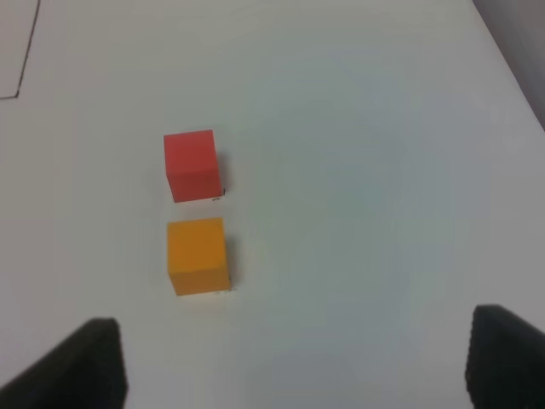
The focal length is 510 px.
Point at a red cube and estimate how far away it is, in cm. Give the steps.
Pixel: (190, 152)
Opposite edges: (187, 133), (196, 199)
Size in pixels = √((196 − 187)² + (199 − 133)²) = 67 px
True size ≈ 5.5 cm
Depth = focal length × true size / size in pixels = 510 × 5.5 / 67 = 41.9 cm
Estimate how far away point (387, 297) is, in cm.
37.4
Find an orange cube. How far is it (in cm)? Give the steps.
Pixel: (197, 255)
Opposite edges: (192, 221), (201, 292)
Size in pixels = √((201 − 192)² + (292 − 221)²) = 72 px
True size ≈ 5.2 cm
Depth = focal length × true size / size in pixels = 510 × 5.2 / 72 = 36.8 cm
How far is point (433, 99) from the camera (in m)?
0.487
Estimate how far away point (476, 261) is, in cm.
38.9
